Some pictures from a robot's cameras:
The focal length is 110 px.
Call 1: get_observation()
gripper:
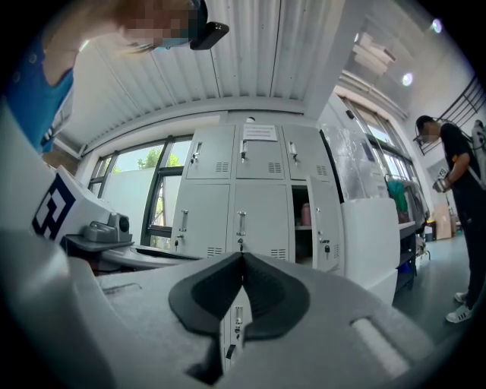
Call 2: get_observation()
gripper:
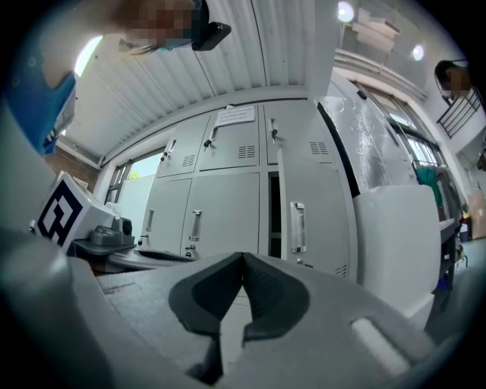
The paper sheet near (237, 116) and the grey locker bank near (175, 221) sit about 60.1 cm from each other.
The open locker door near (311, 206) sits 25.8 cm from the camera.
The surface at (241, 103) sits 132.5 cm from the camera.
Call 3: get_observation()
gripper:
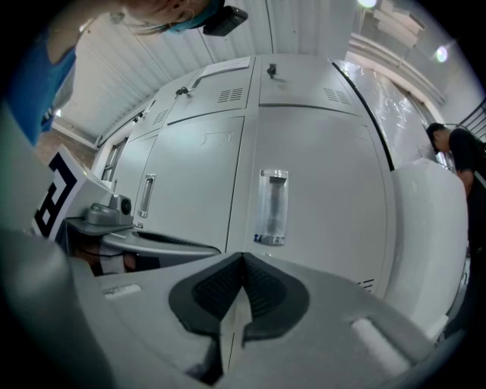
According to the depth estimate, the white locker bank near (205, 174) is 21.4 cm from the camera.
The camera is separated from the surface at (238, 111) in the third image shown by 24.1 cm.
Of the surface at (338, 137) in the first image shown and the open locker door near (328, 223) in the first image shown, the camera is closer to the open locker door near (328, 223) in the first image shown.
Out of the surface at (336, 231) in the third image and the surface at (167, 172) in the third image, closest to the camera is the surface at (336, 231) in the third image.
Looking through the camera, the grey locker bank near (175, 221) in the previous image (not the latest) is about 42.8 cm away.
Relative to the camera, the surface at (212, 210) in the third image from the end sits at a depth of 55.4 cm.
